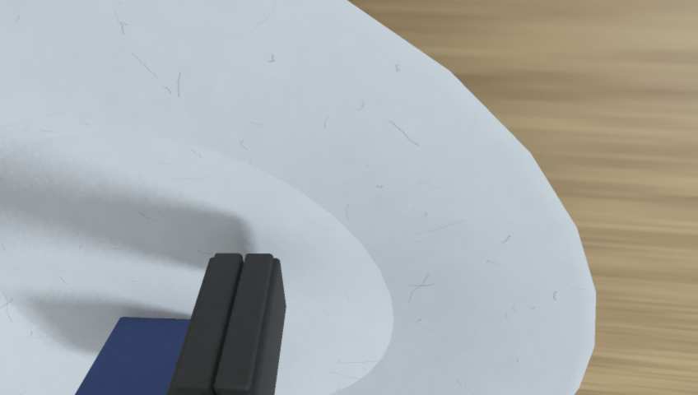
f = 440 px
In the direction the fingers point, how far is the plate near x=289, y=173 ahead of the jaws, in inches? 0.3 in
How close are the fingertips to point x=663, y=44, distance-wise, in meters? 0.107 m
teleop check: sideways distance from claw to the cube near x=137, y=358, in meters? 0.042 m to the left
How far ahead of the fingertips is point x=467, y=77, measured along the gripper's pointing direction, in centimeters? 1.0 cm
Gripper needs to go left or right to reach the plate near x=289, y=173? Right
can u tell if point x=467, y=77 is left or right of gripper Right
